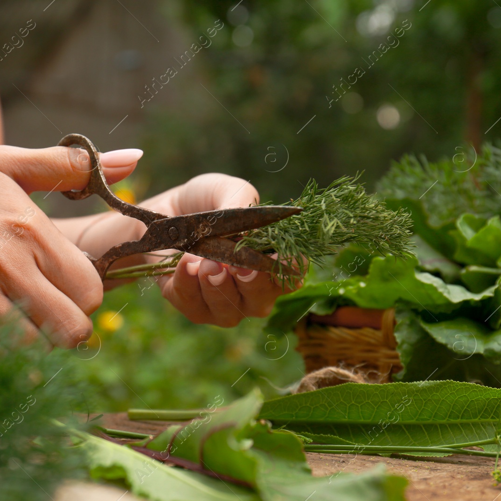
Between the large green leaf @ [400, 412] and the wicker basket, which is at greater depth?
a) the large green leaf
b) the wicker basket
-> b
Quick one: depth of the rusty scissors?
a) 461 millimeters
b) 710 millimeters
c) 299 millimeters
-> a
